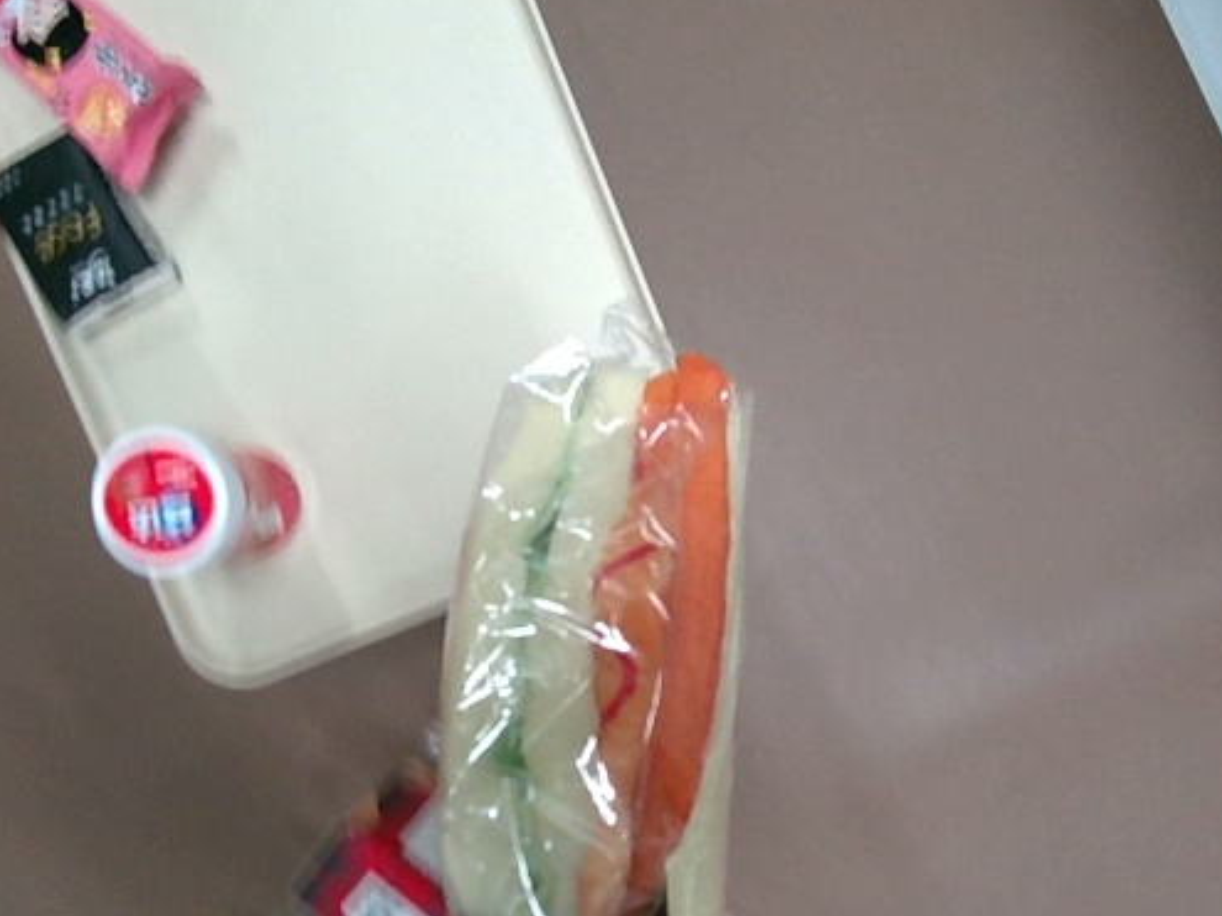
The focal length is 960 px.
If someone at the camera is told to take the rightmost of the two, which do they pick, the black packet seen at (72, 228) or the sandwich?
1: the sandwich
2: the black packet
1
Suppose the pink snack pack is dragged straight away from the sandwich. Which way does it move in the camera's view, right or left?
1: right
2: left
2
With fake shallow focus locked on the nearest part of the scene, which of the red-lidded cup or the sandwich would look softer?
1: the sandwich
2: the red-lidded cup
2
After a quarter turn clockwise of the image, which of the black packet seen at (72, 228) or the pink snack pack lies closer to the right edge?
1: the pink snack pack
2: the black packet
1
